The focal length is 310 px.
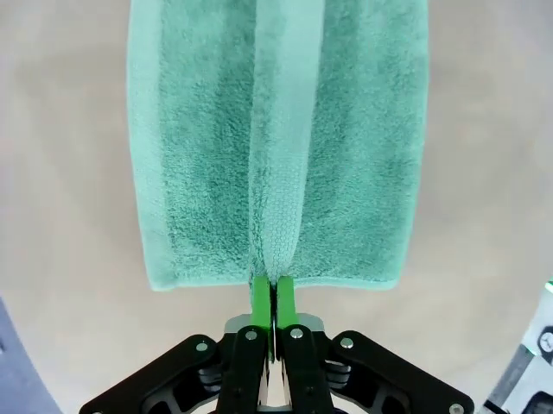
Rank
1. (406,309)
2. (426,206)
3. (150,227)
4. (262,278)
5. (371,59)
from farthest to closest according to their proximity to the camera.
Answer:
1. (406,309)
2. (426,206)
3. (150,227)
4. (371,59)
5. (262,278)

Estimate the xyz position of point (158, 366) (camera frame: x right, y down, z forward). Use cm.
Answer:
(-3.7, 4.9, 8.6)

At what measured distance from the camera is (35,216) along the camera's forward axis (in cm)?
17.1

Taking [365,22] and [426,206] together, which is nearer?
[365,22]

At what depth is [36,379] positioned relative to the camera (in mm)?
234

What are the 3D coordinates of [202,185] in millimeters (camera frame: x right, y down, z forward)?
(-43, -16, 183)

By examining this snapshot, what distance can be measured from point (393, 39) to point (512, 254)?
23.9 cm

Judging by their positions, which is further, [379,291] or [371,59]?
[379,291]

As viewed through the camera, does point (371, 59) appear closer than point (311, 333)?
No

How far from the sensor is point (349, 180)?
0.621ft

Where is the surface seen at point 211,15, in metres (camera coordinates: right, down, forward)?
(-0.036, -0.111, 0.149)

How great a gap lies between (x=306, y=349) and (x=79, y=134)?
6.71 inches

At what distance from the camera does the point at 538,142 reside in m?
0.21

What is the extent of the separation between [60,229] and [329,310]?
205 millimetres

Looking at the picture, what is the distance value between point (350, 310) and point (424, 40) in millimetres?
204

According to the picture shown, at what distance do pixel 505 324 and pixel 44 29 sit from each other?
0.52 m

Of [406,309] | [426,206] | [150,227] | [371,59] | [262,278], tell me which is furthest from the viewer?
[406,309]

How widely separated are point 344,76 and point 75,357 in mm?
303

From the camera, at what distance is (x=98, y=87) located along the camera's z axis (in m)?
0.15

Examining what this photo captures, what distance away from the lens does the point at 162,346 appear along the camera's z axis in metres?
0.22

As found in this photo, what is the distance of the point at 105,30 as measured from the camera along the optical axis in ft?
0.47

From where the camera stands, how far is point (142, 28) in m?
0.14

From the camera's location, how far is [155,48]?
0.15m
